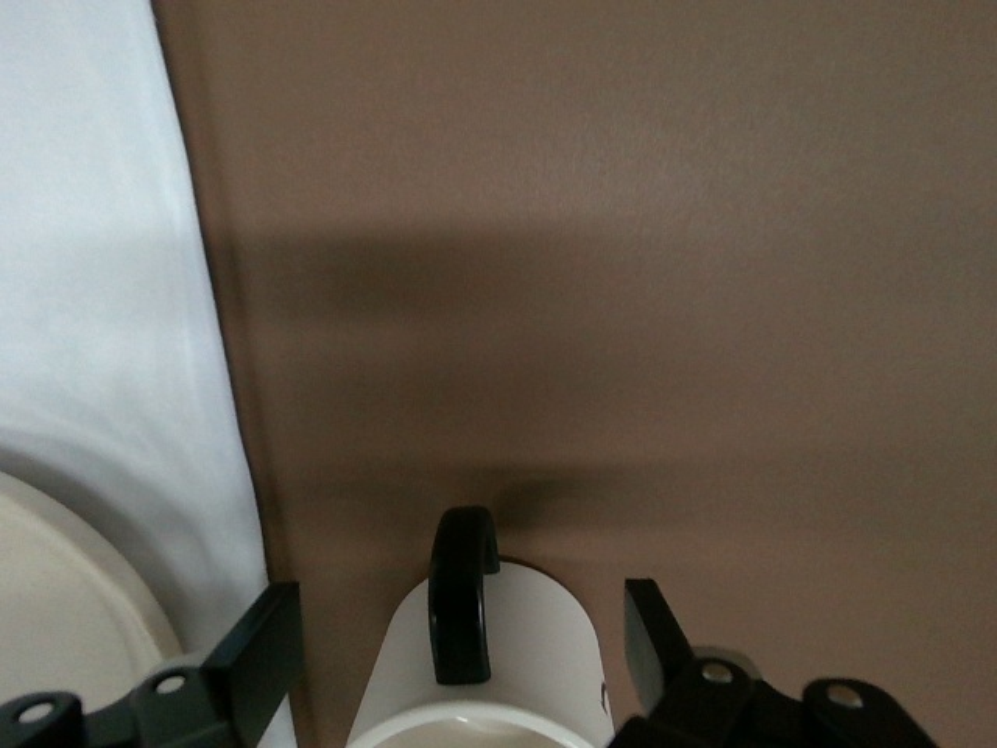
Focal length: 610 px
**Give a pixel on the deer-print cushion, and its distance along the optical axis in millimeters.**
I don't see a deer-print cushion.

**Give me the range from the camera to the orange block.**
The camera can't see the orange block from here.

**Do you see a dark handle anywhere? Yes or no?**
Yes

**Looking at the gripper, is the mug near <522, 653> off to its left or its right?**
Right

